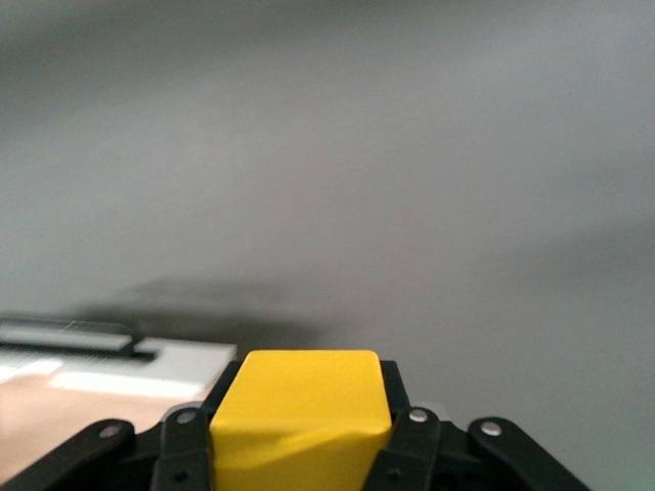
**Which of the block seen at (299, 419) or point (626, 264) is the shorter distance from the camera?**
the block seen at (299, 419)

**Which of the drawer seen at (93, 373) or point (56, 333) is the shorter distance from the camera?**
the drawer seen at (93, 373)

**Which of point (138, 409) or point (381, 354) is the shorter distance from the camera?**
point (138, 409)

